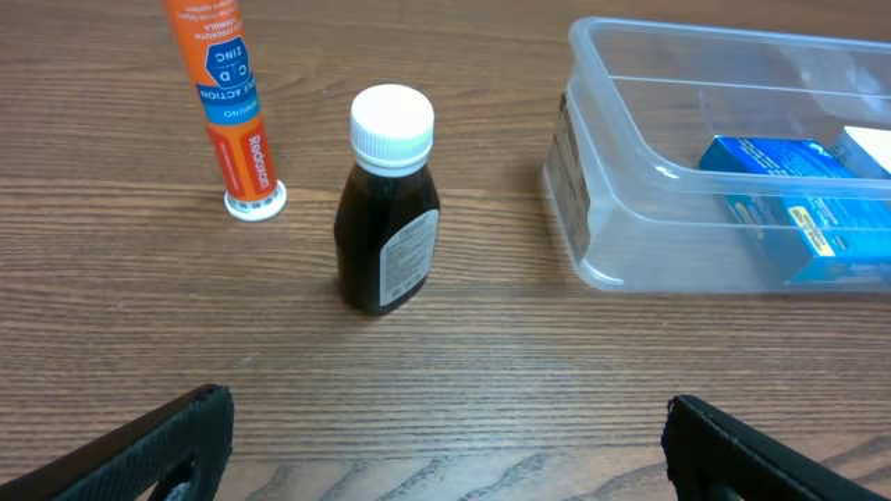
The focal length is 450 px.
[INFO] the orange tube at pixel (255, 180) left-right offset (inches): left by 4.1
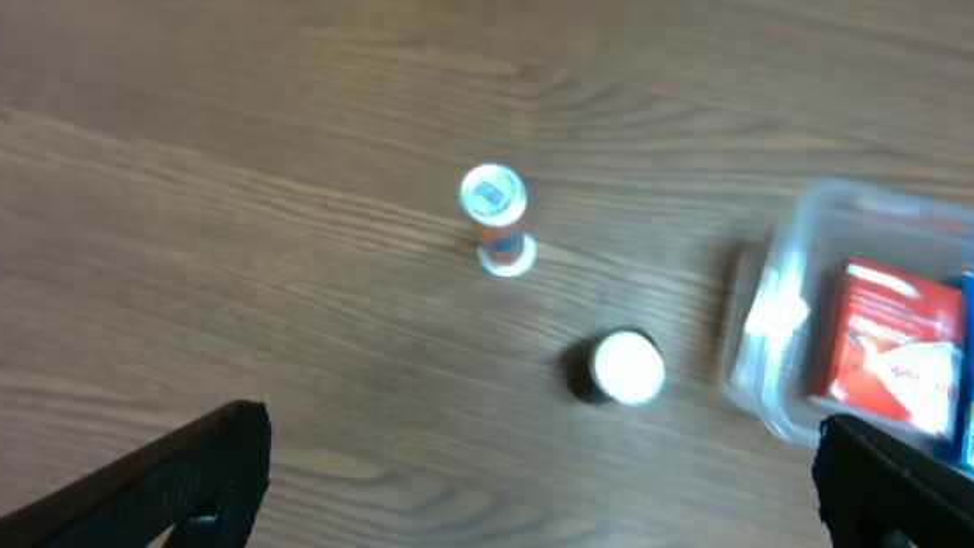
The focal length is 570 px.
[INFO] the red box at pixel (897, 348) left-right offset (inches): right by 8.3
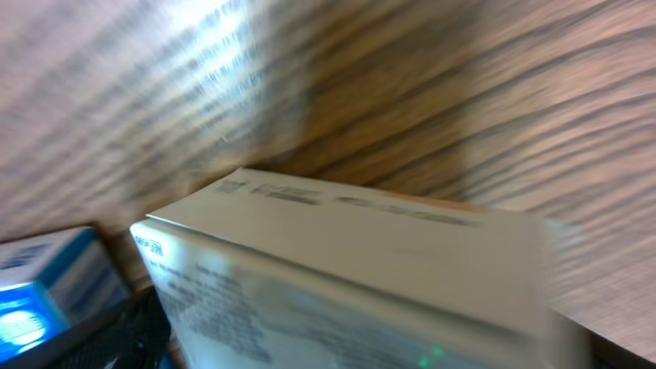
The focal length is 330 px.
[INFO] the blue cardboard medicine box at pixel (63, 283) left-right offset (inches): left by 2.6
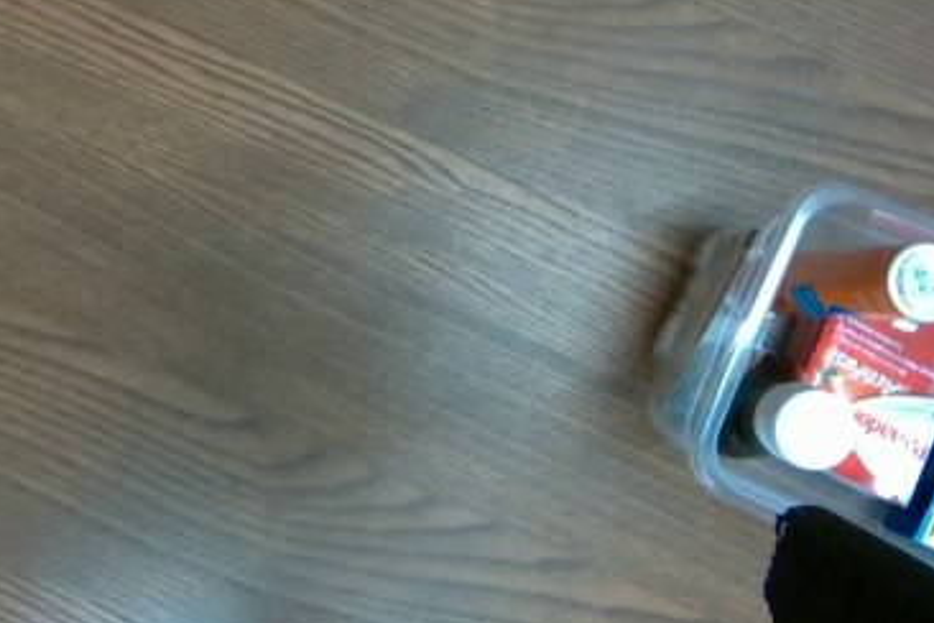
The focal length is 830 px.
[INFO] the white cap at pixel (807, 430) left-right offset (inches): right by 6.4
